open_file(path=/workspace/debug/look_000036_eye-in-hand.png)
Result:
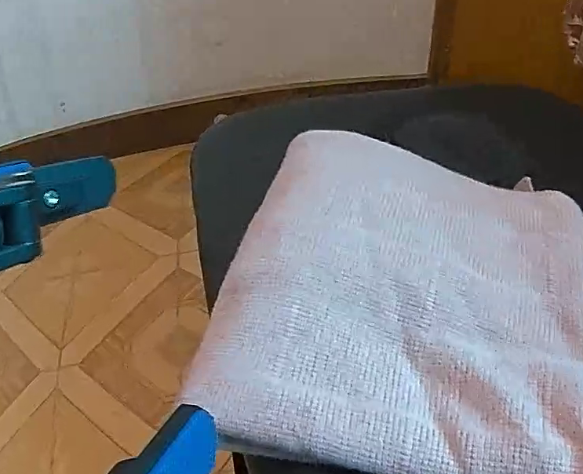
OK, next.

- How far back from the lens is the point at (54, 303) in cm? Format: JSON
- {"value_cm": 116.4}
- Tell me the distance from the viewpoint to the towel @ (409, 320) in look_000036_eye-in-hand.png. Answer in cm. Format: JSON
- {"value_cm": 30.1}
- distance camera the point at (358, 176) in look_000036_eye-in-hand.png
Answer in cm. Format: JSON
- {"value_cm": 38.7}
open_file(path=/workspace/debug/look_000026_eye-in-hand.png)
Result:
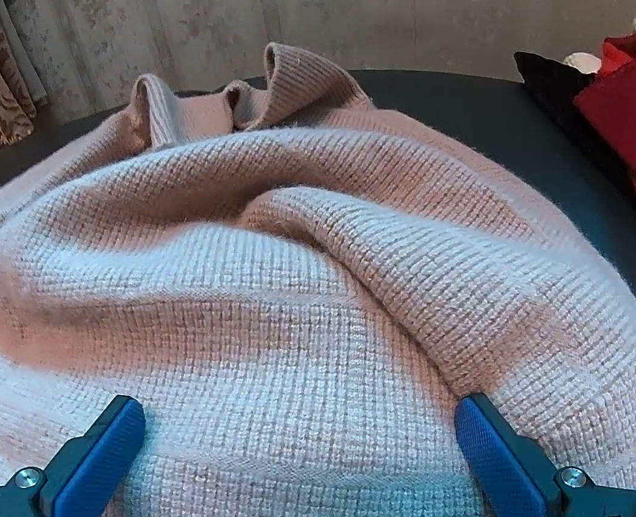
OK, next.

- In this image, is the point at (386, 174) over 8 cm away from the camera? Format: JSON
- {"value": true}
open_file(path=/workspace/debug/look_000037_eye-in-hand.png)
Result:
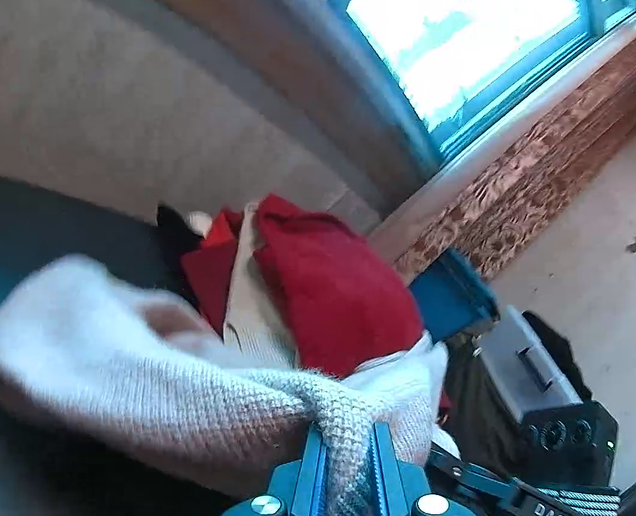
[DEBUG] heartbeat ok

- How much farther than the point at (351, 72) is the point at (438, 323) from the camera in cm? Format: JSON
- {"value_cm": 32.1}
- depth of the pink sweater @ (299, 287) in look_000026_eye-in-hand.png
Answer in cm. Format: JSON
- {"value_cm": 12.4}
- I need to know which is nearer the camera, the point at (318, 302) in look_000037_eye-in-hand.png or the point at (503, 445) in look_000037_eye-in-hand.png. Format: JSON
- {"value": "point at (318, 302) in look_000037_eye-in-hand.png"}
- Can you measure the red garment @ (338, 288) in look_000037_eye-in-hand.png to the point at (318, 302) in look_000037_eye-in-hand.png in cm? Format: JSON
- {"value_cm": 3.4}
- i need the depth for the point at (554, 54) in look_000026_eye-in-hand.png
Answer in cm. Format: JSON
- {"value_cm": 40.6}
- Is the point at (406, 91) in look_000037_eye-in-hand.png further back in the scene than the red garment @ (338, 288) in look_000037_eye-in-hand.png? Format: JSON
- {"value": true}
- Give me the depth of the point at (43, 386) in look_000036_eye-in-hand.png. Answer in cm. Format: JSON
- {"value_cm": 97.3}
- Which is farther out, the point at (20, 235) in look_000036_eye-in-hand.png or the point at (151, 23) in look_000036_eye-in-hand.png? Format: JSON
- {"value": "point at (151, 23) in look_000036_eye-in-hand.png"}
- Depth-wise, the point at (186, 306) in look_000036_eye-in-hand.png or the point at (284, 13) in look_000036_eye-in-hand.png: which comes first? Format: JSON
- {"value": "point at (186, 306) in look_000036_eye-in-hand.png"}
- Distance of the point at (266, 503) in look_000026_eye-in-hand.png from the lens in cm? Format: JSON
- {"value_cm": 8.6}
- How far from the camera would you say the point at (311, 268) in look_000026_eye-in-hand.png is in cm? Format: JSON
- {"value_cm": 13.0}
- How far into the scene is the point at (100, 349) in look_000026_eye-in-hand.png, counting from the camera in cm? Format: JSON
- {"value_cm": 12.0}
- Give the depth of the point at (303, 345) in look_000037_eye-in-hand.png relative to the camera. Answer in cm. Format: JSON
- {"value_cm": 45.6}
